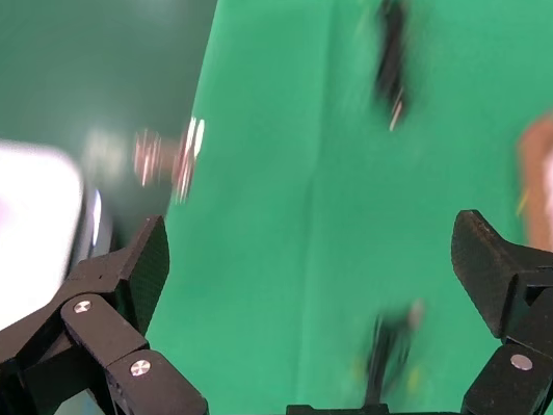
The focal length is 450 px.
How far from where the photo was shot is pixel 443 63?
0.57 meters

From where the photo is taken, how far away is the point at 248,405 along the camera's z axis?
0.42 m

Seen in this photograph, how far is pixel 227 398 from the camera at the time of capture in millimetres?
419

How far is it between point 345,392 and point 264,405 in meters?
0.08

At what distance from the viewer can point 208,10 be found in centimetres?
56.3

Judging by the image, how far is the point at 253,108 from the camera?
52.3 centimetres

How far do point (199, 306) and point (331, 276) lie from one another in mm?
136

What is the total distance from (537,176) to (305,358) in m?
0.34

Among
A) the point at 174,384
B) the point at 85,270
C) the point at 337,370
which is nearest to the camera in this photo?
the point at 174,384

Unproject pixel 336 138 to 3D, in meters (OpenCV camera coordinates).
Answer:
(0.069, -0.079, 0.521)

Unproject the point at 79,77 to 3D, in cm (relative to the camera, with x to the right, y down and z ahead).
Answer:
(-22.4, -14.8, 51.4)

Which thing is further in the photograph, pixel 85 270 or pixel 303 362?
pixel 303 362

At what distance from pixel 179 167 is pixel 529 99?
443mm

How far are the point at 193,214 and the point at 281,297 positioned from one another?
12.5 centimetres

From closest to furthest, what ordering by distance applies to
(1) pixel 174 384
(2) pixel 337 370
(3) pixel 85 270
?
(1) pixel 174 384 < (3) pixel 85 270 < (2) pixel 337 370

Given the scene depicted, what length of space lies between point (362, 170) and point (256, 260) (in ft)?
0.52

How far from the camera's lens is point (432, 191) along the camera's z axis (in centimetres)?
50.9

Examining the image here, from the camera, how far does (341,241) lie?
48.1cm

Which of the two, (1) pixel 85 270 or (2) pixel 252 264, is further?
(2) pixel 252 264

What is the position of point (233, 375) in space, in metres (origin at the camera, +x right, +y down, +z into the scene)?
(-0.040, 0.158, 0.427)

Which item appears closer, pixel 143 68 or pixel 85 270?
pixel 85 270

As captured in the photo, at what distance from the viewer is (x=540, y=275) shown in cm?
11.0

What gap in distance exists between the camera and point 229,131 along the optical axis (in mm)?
510
